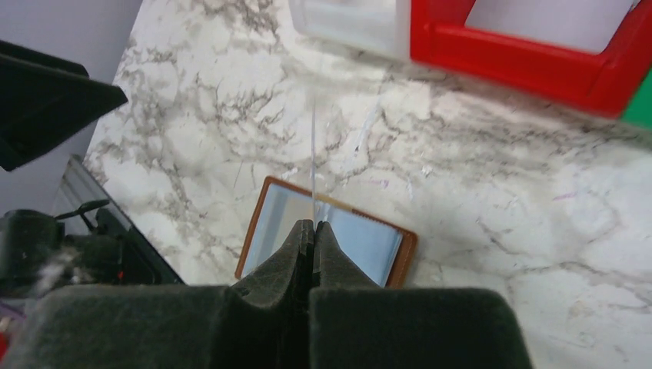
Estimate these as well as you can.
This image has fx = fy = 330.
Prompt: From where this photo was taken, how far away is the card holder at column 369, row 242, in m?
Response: 0.245 m.

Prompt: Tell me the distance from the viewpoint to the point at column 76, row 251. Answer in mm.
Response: 386 mm.

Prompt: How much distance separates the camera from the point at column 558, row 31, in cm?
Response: 19.9 cm.

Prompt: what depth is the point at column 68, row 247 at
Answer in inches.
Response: 15.0 in.

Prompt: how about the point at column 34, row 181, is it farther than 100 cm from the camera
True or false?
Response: False.

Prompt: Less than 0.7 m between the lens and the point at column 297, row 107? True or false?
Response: True.

